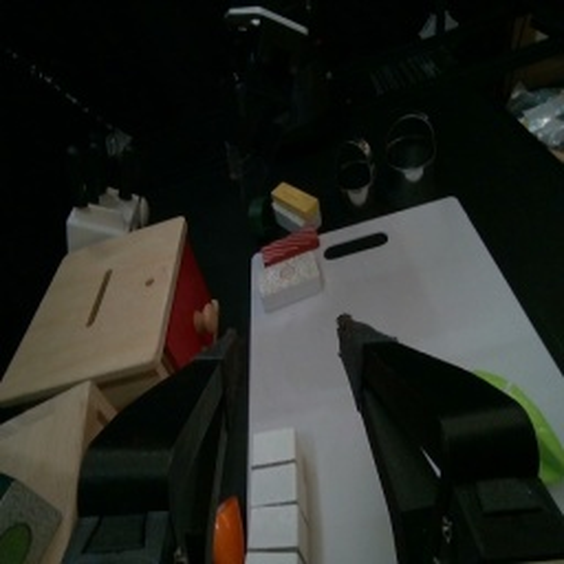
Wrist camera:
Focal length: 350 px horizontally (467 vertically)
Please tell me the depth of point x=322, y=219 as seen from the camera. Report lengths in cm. Looks like 45.3 centimeters.
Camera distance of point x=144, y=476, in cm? 6.9 centimeters, roughly.
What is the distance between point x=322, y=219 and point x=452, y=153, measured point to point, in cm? ~19.1 centimeters
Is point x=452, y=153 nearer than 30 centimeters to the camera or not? No.
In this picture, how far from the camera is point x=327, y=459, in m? Approximately 0.281 meters.
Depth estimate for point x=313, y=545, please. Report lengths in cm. The depth is 25.0 centimeters.
